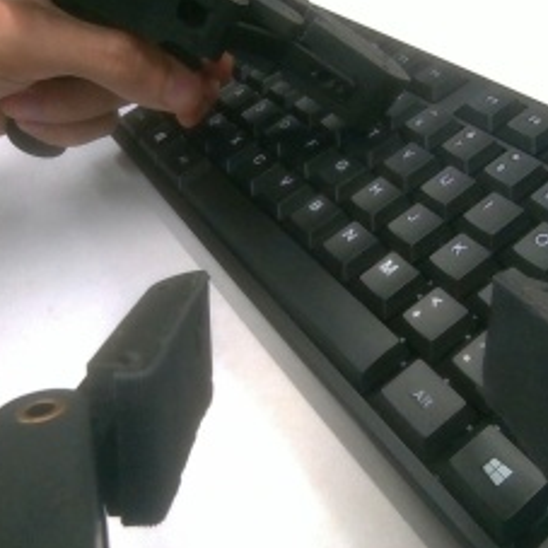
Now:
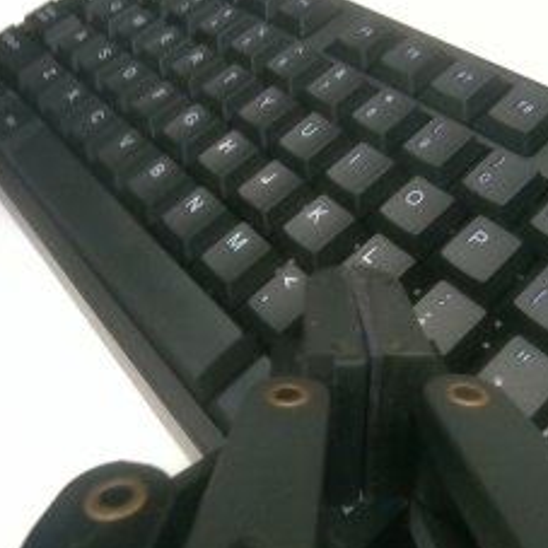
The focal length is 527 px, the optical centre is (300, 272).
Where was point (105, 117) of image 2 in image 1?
[265, 159]
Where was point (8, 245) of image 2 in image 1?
[175, 260]
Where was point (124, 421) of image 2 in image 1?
[284, 409]
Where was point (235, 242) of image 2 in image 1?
[387, 268]
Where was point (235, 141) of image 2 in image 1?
[382, 185]
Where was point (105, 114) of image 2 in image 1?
[265, 157]
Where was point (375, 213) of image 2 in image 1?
[508, 251]
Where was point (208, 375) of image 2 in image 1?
[371, 371]
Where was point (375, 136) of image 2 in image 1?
[504, 187]
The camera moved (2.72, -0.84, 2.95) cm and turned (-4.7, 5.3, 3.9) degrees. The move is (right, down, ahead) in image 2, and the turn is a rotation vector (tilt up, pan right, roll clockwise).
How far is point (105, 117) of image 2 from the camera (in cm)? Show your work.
Match in image 1: (265, 159)
Lens distortion: small
Without the rotation = (265, 159) rotated by (4.7, -5.3, -3.9) degrees = (205, 116)
Shift in x = 205 - 105 = 100 px
Pixels from centre = 205 - 300 = -95 px
Depth = (focal length × move right - pixels from centre × move ahead) / shift = (527 × 2.72 - (-95) × 2.95) / 100 = (1433.44 - (-280.25)) / 100 = 1713.69 / 100 = 17.1 cm
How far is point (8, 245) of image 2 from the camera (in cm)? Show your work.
Match in image 1: (175, 260)
Lens distortion: small
Without the rotation = (175, 260) rotated by (4.7, -5.3, -3.9) degrees = (119, 226)
Shift in x = 119 - 8 = 111 px
Pixels from centre = 119 - 300 = -181 px
Depth = (focal length × move right - pixels from centre × move ahead) / shift = (527 × 2.72 - (-181) × 2.95) / 111 = (1433.44 - (-533.95)) / 111 = 1967.39 / 111 = 17.7 cm
